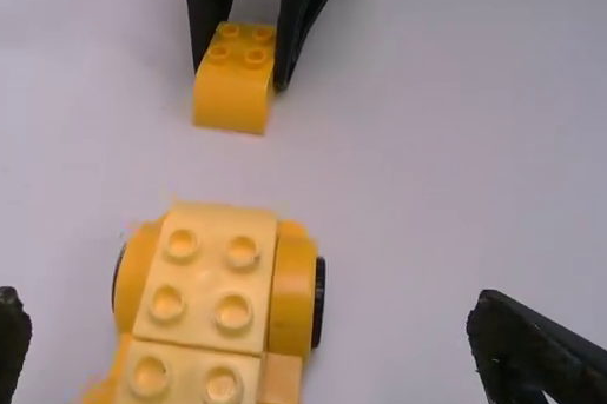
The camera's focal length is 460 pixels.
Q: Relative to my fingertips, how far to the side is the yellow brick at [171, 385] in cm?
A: Left 1.7 cm
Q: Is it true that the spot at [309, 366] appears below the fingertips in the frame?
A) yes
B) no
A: A
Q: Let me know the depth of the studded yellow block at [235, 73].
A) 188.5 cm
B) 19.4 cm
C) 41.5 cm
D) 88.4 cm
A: B
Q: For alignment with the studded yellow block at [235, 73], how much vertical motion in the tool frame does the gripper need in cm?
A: Up 1.5 cm
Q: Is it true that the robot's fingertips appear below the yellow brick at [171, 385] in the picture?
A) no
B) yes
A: A
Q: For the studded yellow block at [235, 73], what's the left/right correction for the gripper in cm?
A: Left 0.4 cm
